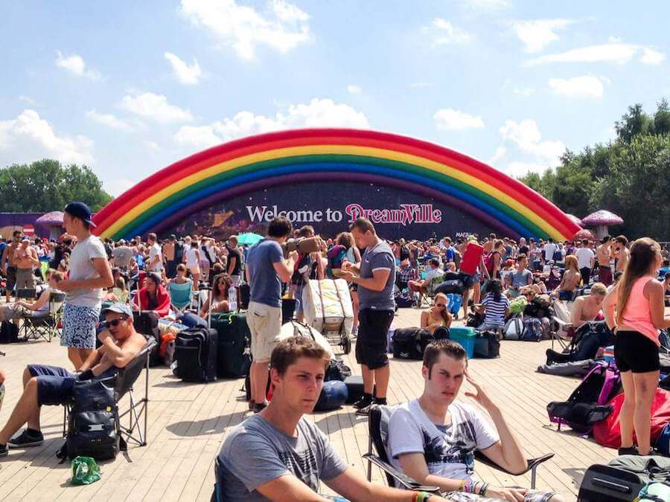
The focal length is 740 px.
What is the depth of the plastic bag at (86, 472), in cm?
499.6
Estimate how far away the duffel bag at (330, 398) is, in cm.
704.3
